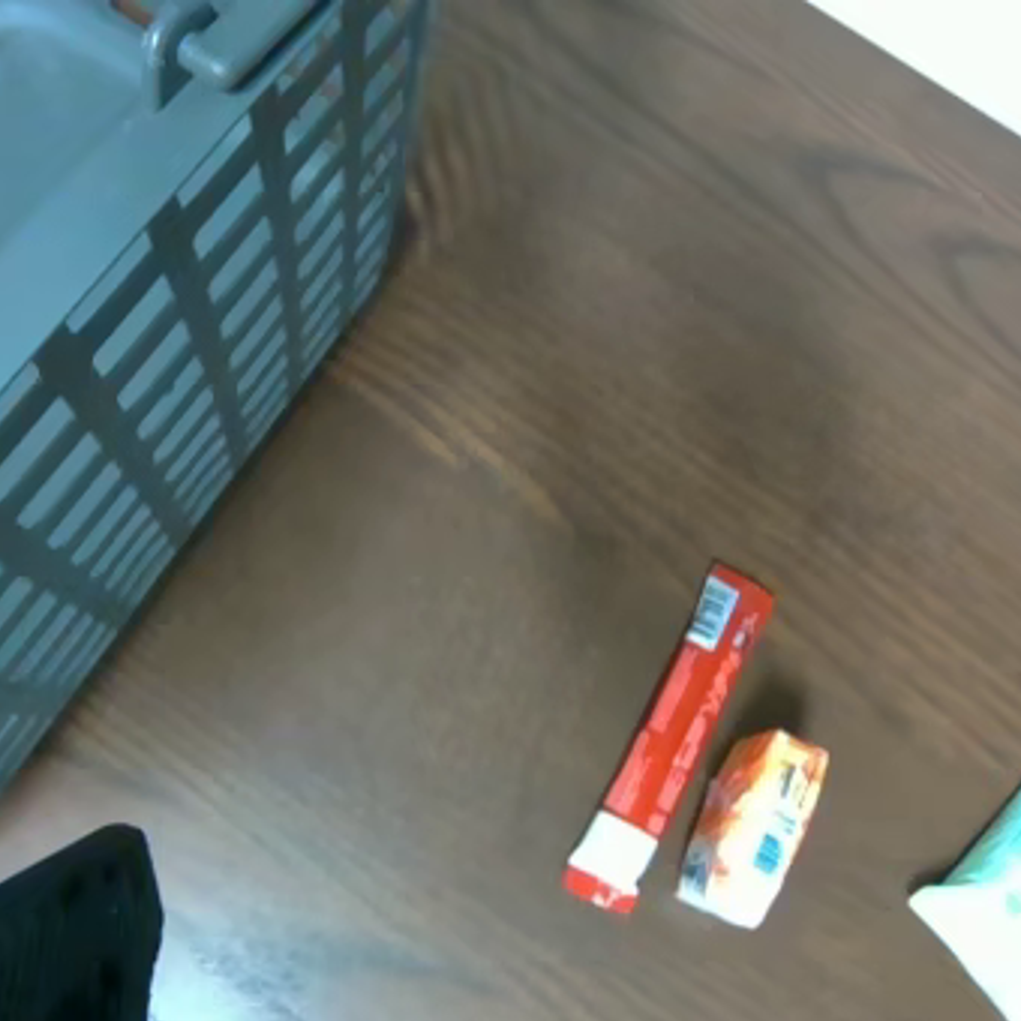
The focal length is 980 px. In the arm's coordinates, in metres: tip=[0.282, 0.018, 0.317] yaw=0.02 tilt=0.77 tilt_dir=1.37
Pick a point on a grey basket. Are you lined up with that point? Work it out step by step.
Grey basket: at (79, 400)
Where the gripper would land if lowered straight down: (431, 839)
Offset right in the image ≈ -0.097 m
Offset up in the image ≈ 0.099 m
Image right, in the arm's axes = (cos(yaw), sin(yaw)) = (cos(0.02), sin(0.02)) = (1.000, 0.020)
Image up, in the arm's axes = (-sin(yaw), cos(yaw)) = (-0.020, 1.000)
Move = offset right × image right + offset up × image up = -0.097 × (1.000, 0.020) + 0.099 × (-0.020, 1.000) = (-0.099, 0.097) m
Target = tip + move = (0.282, 0.018) + (-0.099, 0.097) = (0.183, 0.115) m
Length of the move = √((-0.099)² + 0.097²) = 0.139 m
Lined up (within 0.02 m)? 0.139 ≥ 0.02, so no
